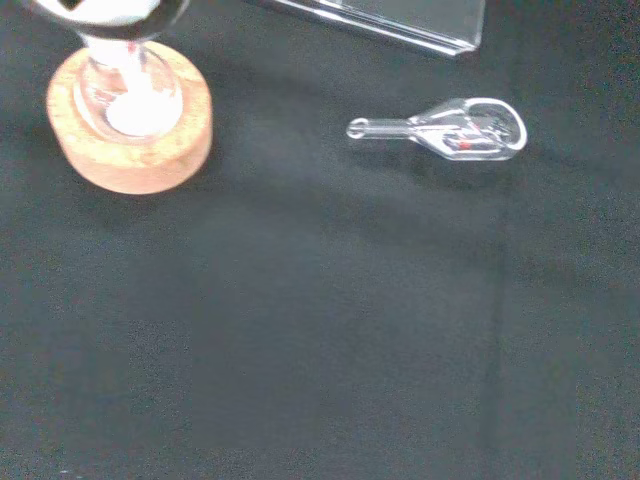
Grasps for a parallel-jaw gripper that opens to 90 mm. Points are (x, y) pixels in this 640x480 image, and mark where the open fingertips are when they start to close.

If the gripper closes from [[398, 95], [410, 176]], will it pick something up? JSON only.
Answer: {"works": true}

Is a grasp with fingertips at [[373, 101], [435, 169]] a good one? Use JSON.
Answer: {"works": false, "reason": "slips"}

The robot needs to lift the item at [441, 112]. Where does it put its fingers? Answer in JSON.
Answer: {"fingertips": [[430, 100], [439, 169]]}

